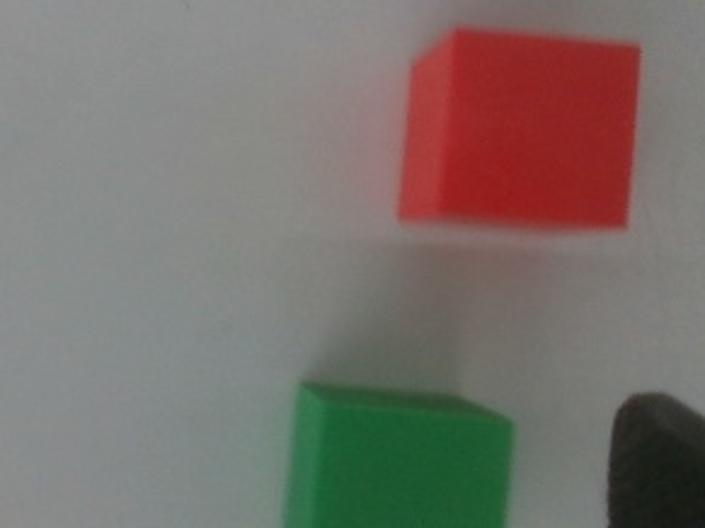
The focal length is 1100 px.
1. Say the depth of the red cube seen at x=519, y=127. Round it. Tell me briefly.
Approximately 29 cm.
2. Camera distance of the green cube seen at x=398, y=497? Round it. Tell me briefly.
28 cm or so.
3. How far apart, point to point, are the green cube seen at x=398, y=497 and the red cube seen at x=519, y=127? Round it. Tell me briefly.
About 10 cm apart.
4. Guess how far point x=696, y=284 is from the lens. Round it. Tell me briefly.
35 cm.
